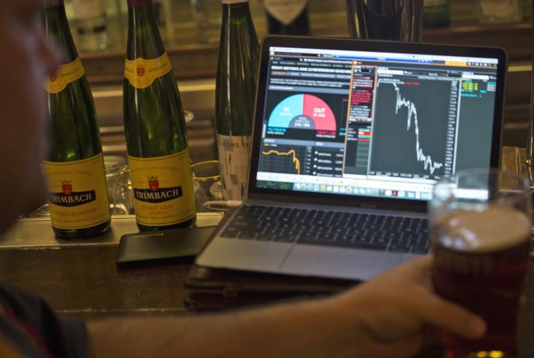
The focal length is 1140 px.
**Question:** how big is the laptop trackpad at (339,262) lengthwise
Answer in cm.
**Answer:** 11.1cm or so.

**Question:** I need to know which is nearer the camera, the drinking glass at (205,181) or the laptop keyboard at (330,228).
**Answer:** Closer: the laptop keyboard

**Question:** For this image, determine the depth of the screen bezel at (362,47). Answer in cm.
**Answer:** About 122.5cm from the camera.

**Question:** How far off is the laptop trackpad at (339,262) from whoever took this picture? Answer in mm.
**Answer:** I'd estimate 1102mm.

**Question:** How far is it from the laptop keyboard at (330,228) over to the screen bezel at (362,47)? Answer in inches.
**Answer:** About 8.1in apart.

